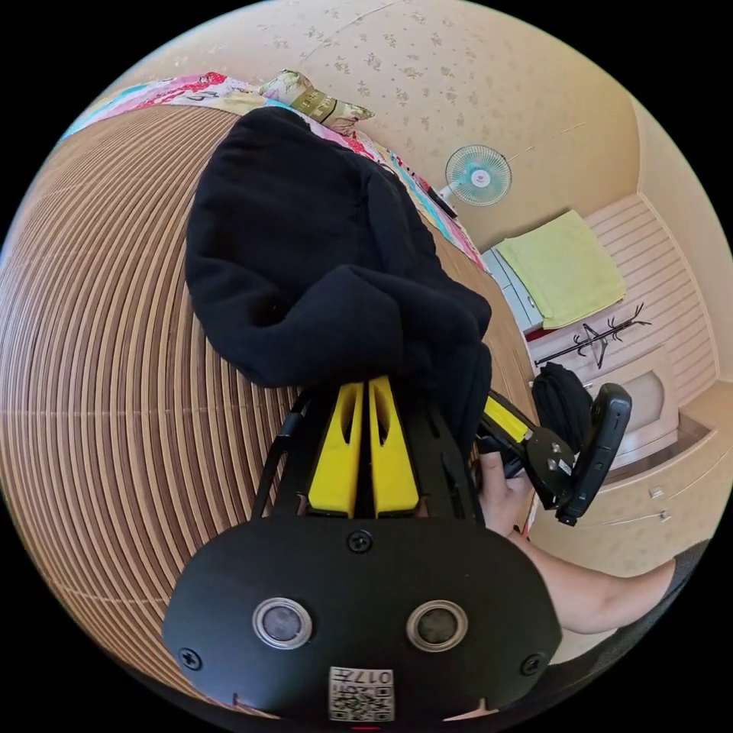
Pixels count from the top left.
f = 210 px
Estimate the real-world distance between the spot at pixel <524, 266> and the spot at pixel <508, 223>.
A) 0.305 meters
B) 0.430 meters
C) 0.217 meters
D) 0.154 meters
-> B
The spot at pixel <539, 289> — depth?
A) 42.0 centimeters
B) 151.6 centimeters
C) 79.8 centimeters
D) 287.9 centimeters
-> B
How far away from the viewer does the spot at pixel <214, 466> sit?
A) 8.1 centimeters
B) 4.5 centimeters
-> A
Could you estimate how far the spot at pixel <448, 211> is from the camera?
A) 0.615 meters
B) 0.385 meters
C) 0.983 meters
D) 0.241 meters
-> C
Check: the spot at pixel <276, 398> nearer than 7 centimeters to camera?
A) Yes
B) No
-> B
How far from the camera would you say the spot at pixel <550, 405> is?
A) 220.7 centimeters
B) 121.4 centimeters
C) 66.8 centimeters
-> C
